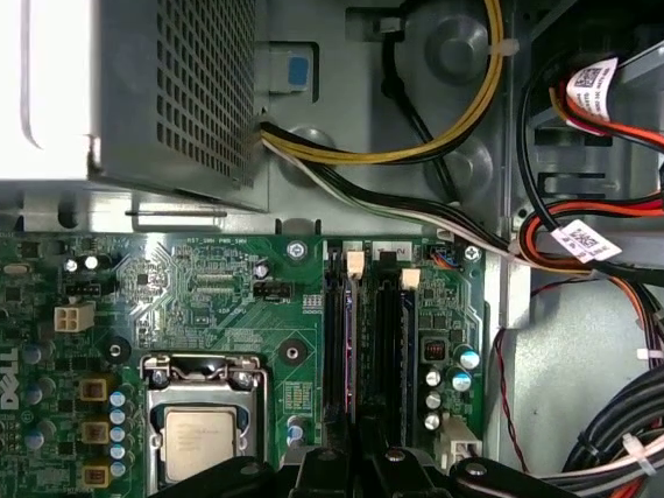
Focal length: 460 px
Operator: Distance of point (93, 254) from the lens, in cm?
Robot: 19.2 cm from the camera.
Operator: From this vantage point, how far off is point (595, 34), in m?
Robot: It's about 0.130 m away.
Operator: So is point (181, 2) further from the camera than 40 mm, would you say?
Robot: Yes.
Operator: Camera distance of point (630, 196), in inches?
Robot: That's 7.8 in.
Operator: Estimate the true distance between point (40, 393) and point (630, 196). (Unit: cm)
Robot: roughly 26.5 cm
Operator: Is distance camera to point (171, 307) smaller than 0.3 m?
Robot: Yes.
